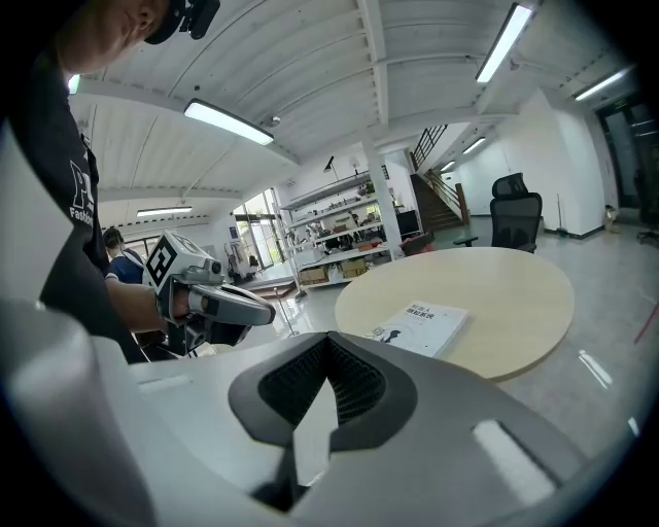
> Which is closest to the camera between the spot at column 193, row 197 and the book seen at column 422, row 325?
book seen at column 422, row 325
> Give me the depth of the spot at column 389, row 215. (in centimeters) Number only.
265.5
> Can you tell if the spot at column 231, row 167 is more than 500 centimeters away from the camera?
No
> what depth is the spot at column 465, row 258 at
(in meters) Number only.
0.687
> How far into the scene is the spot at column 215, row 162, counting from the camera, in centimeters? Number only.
219.4
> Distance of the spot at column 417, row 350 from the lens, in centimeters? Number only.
29.4
